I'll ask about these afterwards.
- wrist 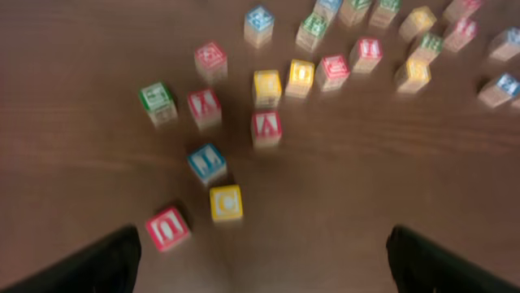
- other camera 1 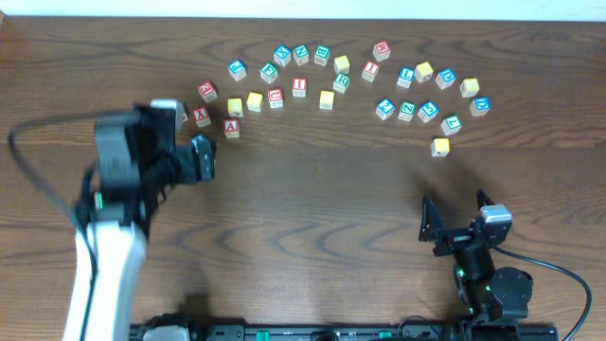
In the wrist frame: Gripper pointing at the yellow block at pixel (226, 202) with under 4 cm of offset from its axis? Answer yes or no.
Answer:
No
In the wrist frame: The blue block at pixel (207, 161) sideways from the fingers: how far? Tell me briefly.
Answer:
5.6 cm left, approximately.
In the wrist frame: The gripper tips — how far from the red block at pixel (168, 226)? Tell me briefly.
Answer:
roughly 18.1 cm
